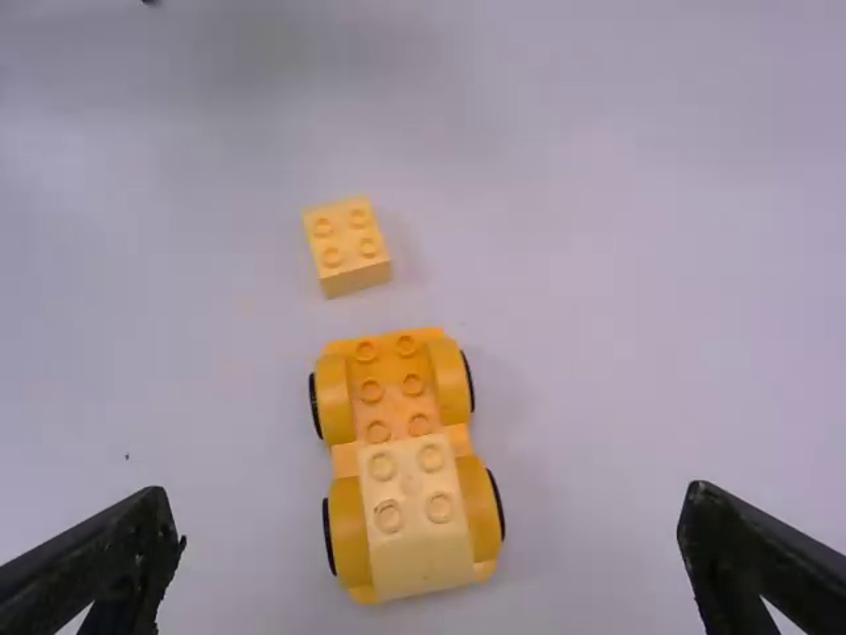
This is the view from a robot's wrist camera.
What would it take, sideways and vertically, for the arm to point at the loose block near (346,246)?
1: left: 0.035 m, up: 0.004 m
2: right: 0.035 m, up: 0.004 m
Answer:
1
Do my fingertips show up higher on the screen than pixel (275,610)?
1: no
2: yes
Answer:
2
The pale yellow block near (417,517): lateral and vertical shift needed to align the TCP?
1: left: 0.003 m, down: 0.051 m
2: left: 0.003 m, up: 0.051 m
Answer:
1
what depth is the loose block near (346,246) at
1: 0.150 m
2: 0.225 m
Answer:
2
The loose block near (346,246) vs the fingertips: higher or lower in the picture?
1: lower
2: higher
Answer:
2
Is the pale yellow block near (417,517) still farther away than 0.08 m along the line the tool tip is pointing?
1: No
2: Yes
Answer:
1
